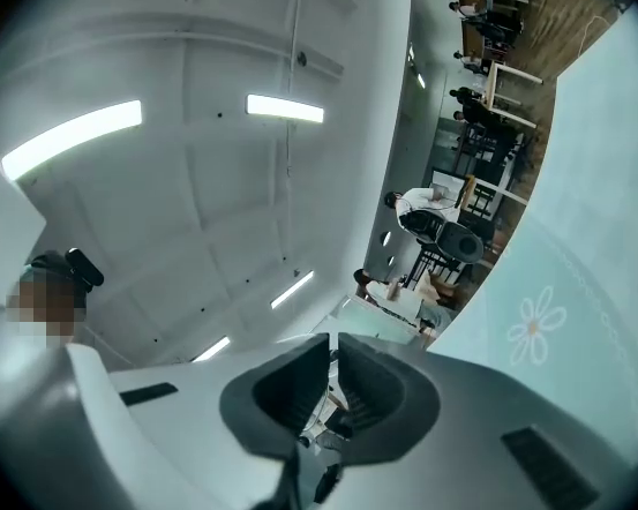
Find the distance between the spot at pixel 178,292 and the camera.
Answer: 2.60 m.
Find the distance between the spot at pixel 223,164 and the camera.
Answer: 2.34 m.
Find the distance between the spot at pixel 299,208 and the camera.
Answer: 4.08 m.
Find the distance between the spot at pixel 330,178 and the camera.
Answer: 3.96 m.
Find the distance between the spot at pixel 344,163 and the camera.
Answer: 3.57 m.
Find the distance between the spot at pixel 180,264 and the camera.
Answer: 2.48 m.
